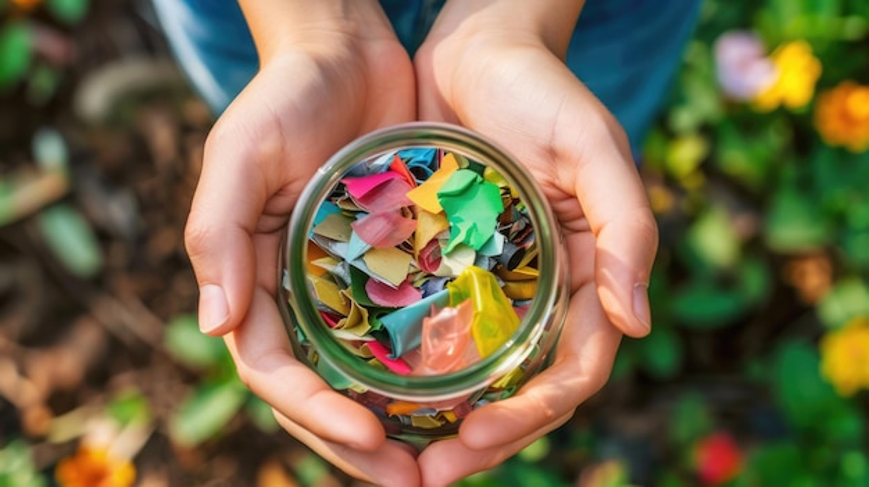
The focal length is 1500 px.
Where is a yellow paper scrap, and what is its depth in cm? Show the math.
Position in the image: (433, 186)
Opposite edges: (419, 207), (454, 156)
Span in pixels = √((454 − 419)² + (207 − 156)²) = 62 px
True span ≈ 2.2 cm
Depth = focal length × true span / span in pixels = 1500 × 2.2 / 62 = 53.2 cm
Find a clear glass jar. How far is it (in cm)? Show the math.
Position in the image: (425, 391)
Opposite edges: (422, 122), (428, 439)
Span in pixels = √((428 − 422)² + (439 − 122)²) = 317 px
True span ≈ 10.8 cm
Depth = focal length × true span / span in pixels = 1500 × 10.8 / 317 = 51.1 cm
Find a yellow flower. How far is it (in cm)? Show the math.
Position in the image: (791, 78)
Opposite edges: (769, 110), (808, 45)
Span in pixels = √((808 − 769)² + (110 − 45)²) = 76 px
True span ≈ 4.0 cm
Depth = focal length × true span / span in pixels = 1500 × 4.0 / 76 = 78.9 cm
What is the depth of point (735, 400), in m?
0.801
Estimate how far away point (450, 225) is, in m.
0.537
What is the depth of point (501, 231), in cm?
53.7
